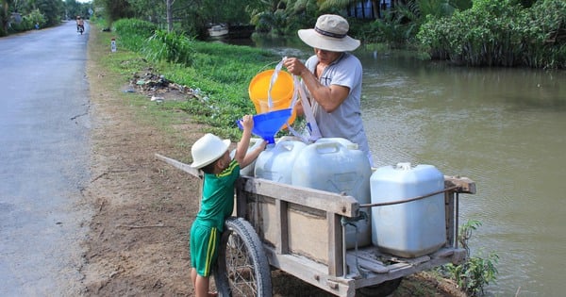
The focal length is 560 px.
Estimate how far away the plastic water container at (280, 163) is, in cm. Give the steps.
Edge pixels: (282, 137), (265, 179)
Actual size: about 26.7 cm
Size in pixels = sqrt((282 - 265)^2 + (179 - 137)^2) = 45 px
Depth = focal length * actual size / size in pixels = 560 * 26.7 / 45 = 332.3 cm
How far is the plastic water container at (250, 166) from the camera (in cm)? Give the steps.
Edge pixels: (251, 138), (251, 176)
Actual size: about 23.8 cm
Size in pixels = 176 - 138 = 38 px
Depth = focal length * actual size / size in pixels = 560 * 23.8 / 38 = 350.7 cm
